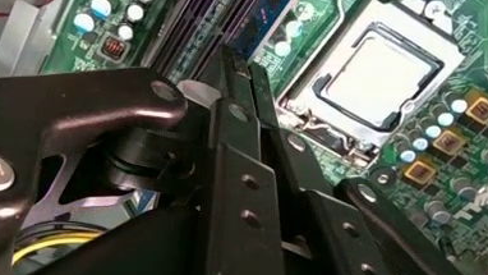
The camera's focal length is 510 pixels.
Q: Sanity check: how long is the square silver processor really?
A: 7.1cm
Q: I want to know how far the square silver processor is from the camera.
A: 19.7cm
